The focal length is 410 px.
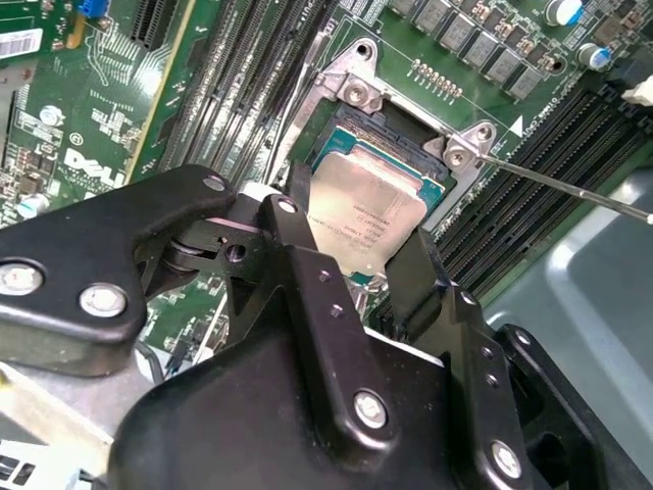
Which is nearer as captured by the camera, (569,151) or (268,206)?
(268,206)

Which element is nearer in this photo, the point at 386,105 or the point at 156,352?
the point at 386,105

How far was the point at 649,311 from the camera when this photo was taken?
13.9 cm

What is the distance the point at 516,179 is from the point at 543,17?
2.31 inches

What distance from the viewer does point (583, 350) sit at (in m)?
0.15

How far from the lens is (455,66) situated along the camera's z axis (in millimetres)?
144

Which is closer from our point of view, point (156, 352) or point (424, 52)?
point (424, 52)

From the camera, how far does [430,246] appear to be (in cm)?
14.4

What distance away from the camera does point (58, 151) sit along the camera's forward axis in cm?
16.7

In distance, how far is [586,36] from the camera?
137 mm

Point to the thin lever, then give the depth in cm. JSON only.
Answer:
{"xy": [571, 188], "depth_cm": 11.4}

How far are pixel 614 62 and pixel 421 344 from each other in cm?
12.0

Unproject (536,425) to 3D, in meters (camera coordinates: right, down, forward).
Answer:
(0.051, 0.044, 0.097)

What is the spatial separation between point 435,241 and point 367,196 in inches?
2.20

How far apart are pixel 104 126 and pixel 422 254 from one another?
0.439 feet

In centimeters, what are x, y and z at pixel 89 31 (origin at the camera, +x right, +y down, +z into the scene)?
(-8.4, -7.5, 14.2)

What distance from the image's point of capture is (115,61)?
147mm

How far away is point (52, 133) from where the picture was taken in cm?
16.3

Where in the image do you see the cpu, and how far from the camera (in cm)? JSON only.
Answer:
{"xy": [369, 216], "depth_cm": 14.6}
